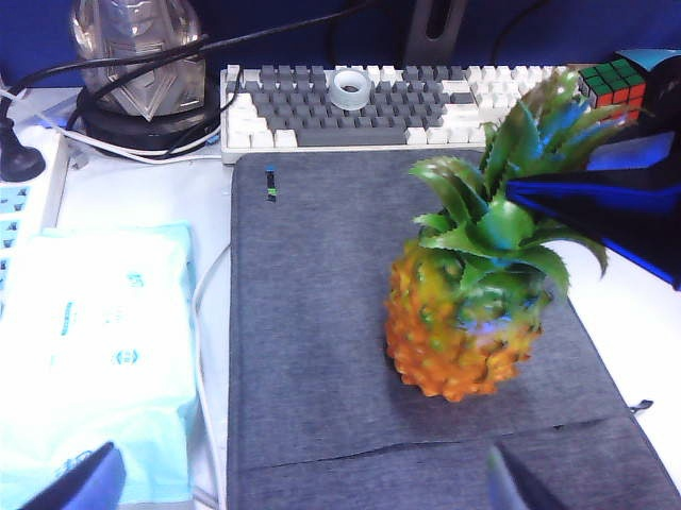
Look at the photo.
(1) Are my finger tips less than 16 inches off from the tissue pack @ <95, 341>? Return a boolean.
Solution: true
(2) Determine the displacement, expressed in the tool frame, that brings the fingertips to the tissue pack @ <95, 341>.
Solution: 5.9 inches to the left, 4.5 inches down and 6.8 inches forward
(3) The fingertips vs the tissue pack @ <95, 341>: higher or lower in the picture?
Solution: lower
